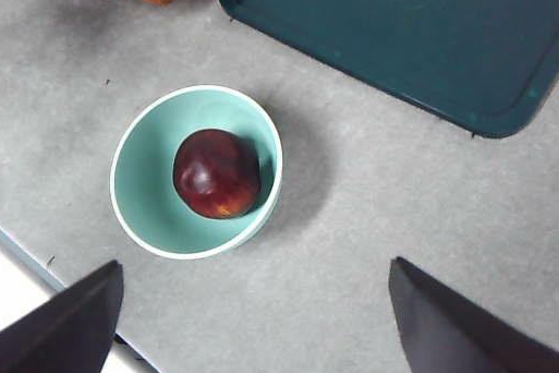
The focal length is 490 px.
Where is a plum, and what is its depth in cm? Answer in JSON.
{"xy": [217, 182], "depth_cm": 31.3}
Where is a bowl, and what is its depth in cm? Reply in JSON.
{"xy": [152, 212], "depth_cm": 34.2}
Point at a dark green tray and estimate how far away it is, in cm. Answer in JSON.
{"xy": [459, 10], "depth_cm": 36.6}
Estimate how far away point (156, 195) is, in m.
0.356
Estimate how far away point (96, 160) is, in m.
0.411
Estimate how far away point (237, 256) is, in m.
0.354
